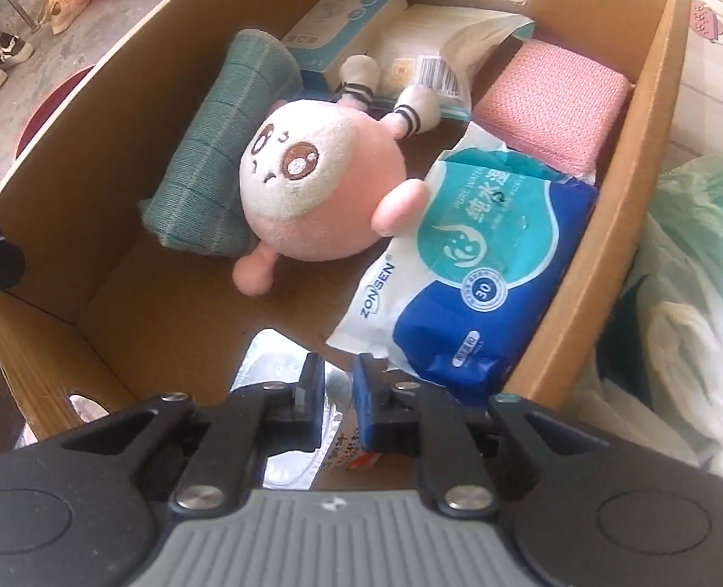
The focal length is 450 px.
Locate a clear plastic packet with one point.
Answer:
[284,373]

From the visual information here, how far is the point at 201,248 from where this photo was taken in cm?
24.9

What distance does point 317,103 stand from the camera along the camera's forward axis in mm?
225

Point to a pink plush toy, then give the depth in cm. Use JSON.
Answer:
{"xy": [321, 190], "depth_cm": 20.9}

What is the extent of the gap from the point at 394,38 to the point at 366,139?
0.12 metres

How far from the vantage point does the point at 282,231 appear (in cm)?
22.4

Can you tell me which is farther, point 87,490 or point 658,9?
point 658,9

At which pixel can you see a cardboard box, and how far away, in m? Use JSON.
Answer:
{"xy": [83, 142], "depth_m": 0.231}

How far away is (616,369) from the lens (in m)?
0.17

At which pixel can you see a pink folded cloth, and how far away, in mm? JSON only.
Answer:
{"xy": [553, 106], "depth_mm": 246}

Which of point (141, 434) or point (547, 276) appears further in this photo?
point (547, 276)

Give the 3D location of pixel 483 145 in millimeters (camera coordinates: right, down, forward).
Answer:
(70, -82, 240)

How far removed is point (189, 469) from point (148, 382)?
234mm

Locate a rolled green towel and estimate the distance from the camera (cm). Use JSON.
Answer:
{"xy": [218, 142], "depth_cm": 24.6}

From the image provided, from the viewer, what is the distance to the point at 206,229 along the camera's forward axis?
0.25 meters

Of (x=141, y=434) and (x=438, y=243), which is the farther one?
(x=438, y=243)

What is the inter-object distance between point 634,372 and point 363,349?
0.423 feet

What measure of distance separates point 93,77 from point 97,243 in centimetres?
11.6

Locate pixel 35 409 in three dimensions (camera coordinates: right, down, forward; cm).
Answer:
(-13.8, 5.3, 15.3)

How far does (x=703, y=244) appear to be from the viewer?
15.7 cm

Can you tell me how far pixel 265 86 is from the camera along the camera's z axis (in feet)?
0.85

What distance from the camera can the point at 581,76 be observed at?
253 millimetres
